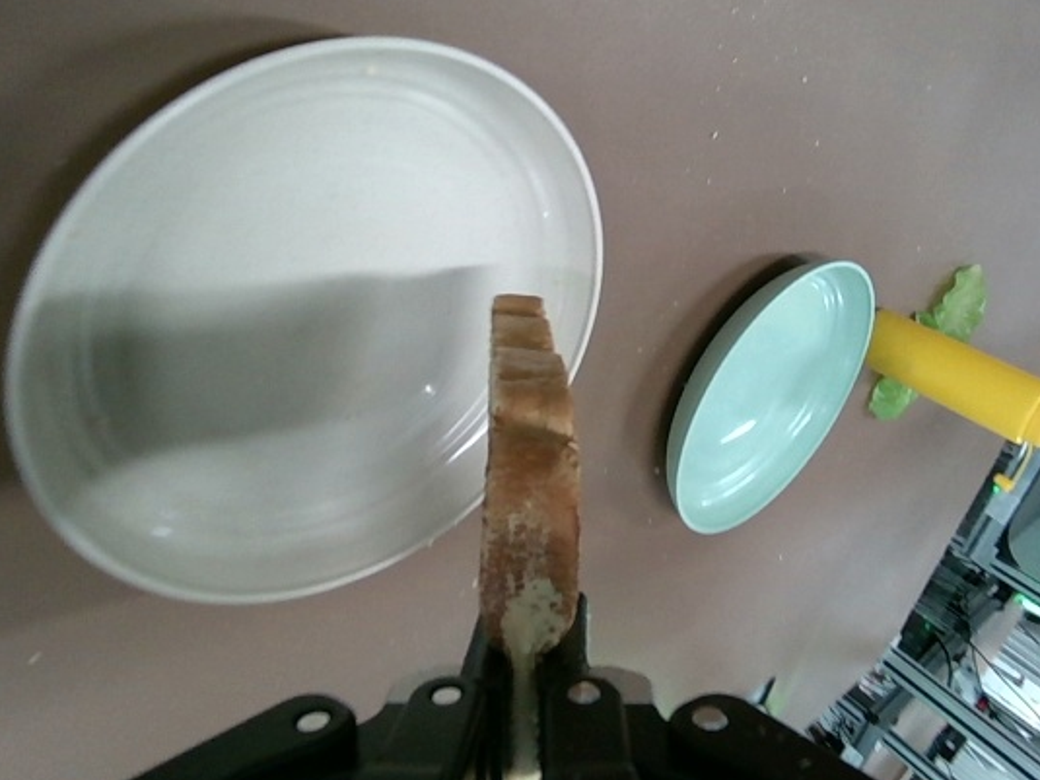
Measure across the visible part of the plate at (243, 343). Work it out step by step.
Actual size: about 19.4 cm
Edges: (107, 573), (492, 64)
Size in pixels = sqrt((492 - 107)^2 + (573 - 64)^2) = 638 px
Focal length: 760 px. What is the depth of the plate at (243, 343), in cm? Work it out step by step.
Distance from the camera = focal length * actual size / size in pixels = 760 * 19.4 / 638 = 23.1 cm
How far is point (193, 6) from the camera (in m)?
0.196
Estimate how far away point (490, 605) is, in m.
0.131
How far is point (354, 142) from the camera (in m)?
0.235
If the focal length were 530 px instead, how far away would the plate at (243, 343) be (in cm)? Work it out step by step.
Distance from the camera = focal length * actual size / size in pixels = 530 * 19.4 / 638 = 16.1 cm
